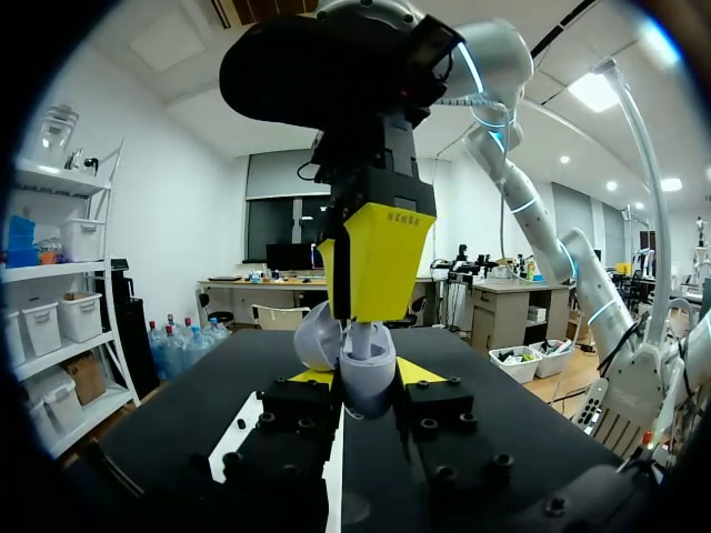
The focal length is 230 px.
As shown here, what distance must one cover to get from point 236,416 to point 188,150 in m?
2.81

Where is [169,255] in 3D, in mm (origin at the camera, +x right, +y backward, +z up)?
(-1953, -1709, 152)

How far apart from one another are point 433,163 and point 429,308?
2049 millimetres

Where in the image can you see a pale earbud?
(360, 339)

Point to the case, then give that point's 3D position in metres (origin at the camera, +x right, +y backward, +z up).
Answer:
[367,376], at (0.000, -0.080, -0.039)

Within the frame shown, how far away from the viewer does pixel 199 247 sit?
2.24 m

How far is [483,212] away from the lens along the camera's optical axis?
2924 millimetres

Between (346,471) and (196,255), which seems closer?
(346,471)

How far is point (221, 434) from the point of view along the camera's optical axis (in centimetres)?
21.3

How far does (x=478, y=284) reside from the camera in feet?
6.33

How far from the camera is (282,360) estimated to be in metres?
0.48

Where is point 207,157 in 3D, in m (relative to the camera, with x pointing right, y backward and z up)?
(-1.992, -2.170, 1.430)

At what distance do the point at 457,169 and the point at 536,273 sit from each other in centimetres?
182.6

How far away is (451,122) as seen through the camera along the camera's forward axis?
210.7cm

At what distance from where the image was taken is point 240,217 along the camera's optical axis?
2937 mm

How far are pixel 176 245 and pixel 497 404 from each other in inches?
106.23

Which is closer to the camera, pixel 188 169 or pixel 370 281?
pixel 370 281

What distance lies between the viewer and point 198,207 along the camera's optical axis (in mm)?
2167

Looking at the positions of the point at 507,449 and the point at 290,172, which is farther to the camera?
the point at 290,172
